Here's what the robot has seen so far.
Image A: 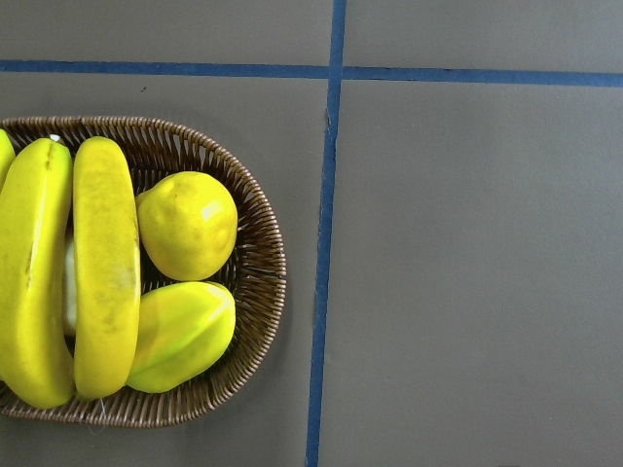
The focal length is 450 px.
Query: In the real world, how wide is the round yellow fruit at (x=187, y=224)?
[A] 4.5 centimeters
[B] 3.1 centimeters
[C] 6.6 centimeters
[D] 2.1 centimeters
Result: C
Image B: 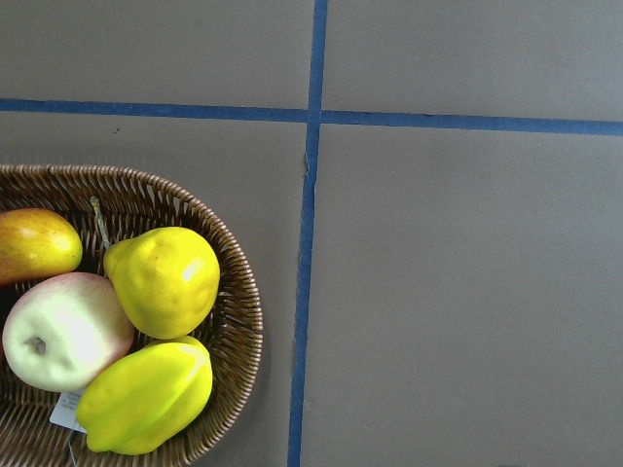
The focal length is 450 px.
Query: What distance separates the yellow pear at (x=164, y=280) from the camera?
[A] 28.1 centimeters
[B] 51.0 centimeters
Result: A
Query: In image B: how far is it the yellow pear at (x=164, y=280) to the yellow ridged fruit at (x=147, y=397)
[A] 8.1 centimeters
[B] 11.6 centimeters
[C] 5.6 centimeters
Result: A
